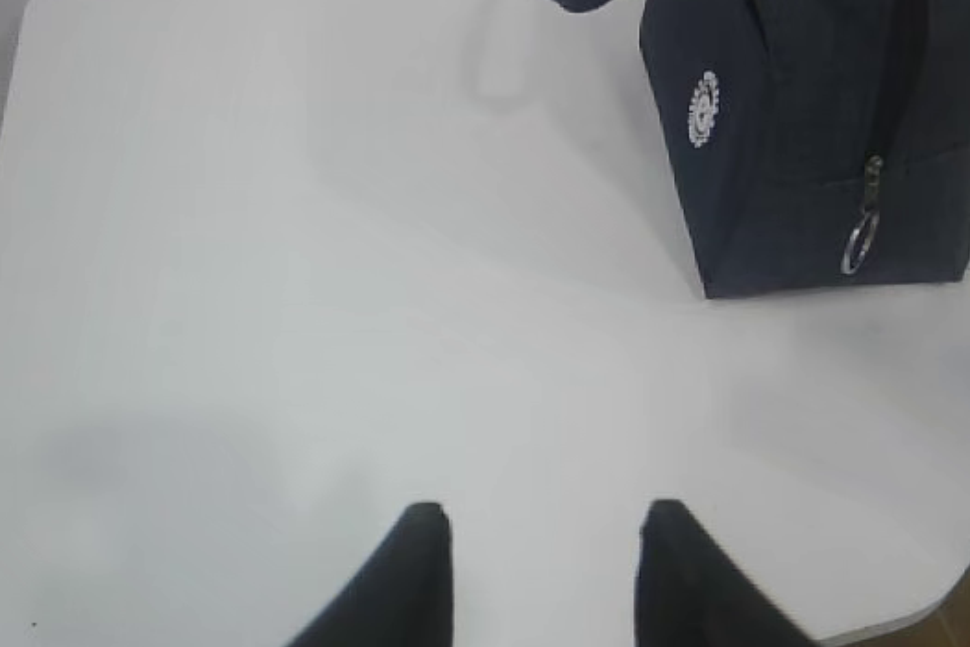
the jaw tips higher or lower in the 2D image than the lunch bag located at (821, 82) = Lower.
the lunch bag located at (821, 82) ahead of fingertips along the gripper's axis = 26.8 cm.
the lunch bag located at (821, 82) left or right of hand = Right.
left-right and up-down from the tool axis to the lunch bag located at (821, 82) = 11.1 cm right and 3.7 cm up.
